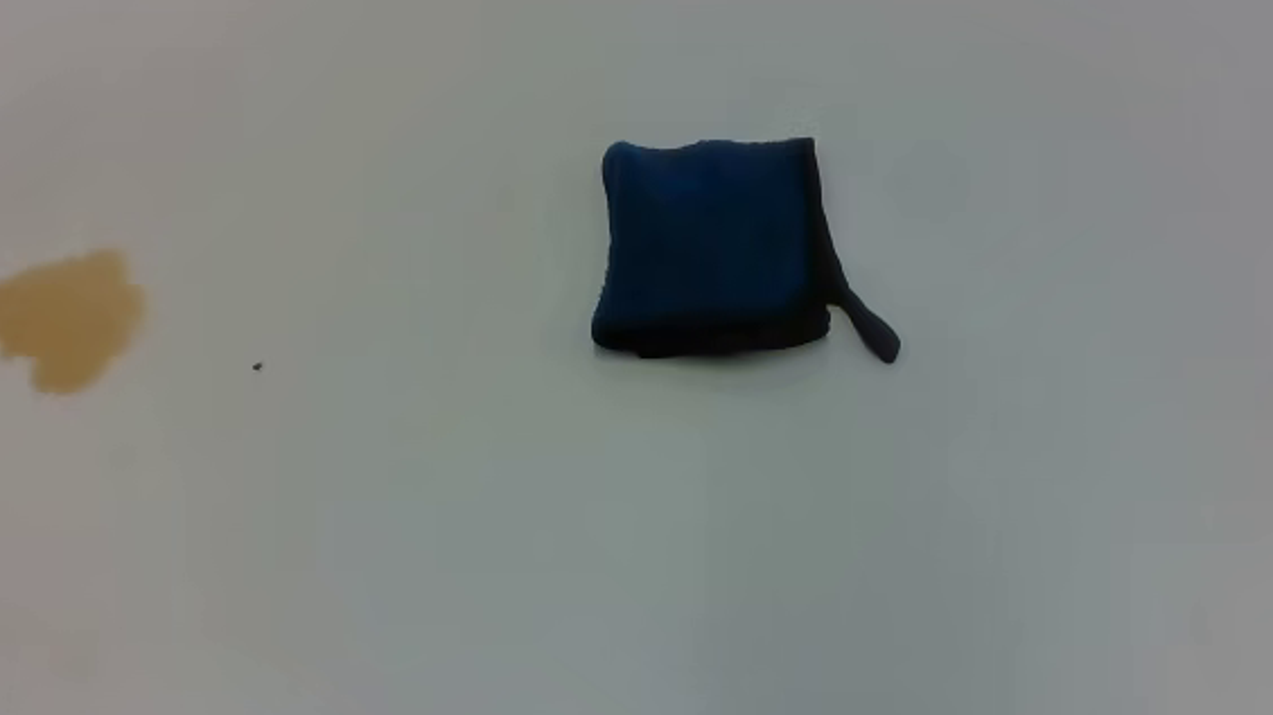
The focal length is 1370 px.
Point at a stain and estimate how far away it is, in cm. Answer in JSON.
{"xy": [57, 319], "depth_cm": 60.1}
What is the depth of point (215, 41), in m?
0.694
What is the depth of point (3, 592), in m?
0.531
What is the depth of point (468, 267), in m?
0.613
